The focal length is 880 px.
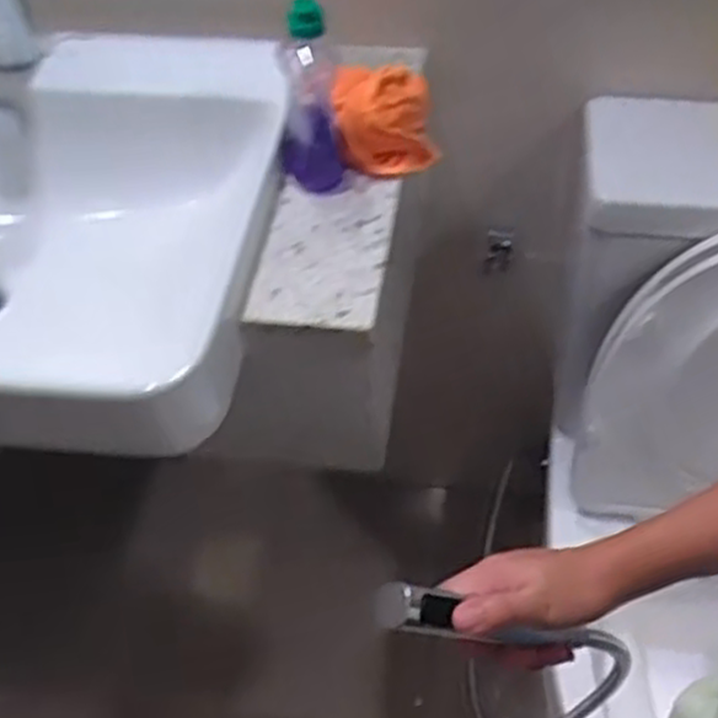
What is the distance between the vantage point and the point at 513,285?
1216 mm

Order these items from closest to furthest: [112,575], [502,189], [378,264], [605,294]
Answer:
[378,264]
[605,294]
[502,189]
[112,575]

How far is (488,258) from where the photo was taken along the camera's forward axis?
45.42 inches

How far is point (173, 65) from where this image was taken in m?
0.891

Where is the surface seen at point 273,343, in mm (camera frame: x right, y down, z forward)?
(-69, -12, 713)

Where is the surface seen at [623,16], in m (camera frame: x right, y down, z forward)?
(0.270, -0.349, 0.899)

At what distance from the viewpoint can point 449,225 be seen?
42.34 inches

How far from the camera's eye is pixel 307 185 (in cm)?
79.5

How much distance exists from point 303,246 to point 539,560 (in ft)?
1.116

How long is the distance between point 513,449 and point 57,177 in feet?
3.101

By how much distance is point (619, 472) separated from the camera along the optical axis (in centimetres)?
100.9

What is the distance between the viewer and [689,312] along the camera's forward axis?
85.4 centimetres

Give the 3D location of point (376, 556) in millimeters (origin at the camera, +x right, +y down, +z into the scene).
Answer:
(32, 357, 1585)

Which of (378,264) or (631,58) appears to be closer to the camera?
(378,264)

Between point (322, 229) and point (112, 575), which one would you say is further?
point (112, 575)

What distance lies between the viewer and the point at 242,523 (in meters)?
1.493

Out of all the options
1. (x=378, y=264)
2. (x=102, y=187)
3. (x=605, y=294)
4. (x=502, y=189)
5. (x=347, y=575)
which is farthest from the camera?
(x=347, y=575)

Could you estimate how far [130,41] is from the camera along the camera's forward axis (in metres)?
0.940

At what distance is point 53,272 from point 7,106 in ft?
0.549

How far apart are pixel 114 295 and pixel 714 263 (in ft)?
1.955

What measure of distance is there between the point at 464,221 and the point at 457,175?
85mm

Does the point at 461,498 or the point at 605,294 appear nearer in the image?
the point at 605,294

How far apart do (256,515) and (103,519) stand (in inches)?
9.73
